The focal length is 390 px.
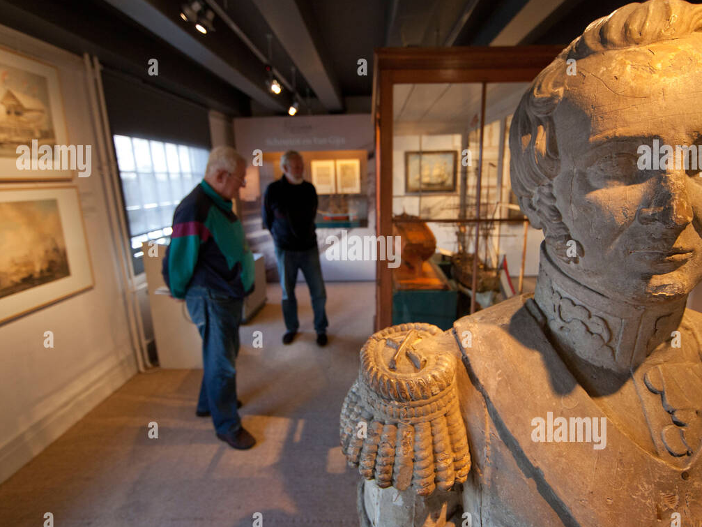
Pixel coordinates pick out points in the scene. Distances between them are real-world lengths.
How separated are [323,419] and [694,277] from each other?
106 inches

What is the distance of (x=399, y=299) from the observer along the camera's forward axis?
2.48m

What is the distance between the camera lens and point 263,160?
6.31m

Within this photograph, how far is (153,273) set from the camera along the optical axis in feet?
12.1

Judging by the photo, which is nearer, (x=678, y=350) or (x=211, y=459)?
(x=678, y=350)

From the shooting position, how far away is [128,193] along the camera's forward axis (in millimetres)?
4016

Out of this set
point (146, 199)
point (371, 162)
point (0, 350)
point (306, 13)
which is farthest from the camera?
point (371, 162)

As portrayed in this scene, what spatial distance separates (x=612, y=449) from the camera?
2.74 feet

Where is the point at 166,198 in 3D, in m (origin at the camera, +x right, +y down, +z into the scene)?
(-2.23, -0.77, 4.80)

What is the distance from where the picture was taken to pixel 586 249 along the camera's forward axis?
838 mm

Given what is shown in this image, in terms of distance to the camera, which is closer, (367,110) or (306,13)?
(306,13)

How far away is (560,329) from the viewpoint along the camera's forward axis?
38.5 inches

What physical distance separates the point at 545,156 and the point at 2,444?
3.38 m

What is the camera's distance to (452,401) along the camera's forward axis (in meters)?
0.91

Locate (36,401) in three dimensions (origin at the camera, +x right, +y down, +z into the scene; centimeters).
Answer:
(-220, 98, 274)

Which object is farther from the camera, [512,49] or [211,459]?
[211,459]

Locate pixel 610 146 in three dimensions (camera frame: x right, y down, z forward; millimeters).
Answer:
(513, -228, 760)

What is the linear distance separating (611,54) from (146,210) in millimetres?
4515

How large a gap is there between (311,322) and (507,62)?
3.66 metres

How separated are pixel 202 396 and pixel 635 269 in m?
3.07

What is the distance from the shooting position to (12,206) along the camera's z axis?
266 cm

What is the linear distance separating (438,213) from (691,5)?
1.53 meters

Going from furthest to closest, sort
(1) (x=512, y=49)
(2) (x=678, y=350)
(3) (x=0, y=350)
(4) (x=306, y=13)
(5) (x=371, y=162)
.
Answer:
(5) (x=371, y=162) > (4) (x=306, y=13) > (3) (x=0, y=350) > (1) (x=512, y=49) > (2) (x=678, y=350)
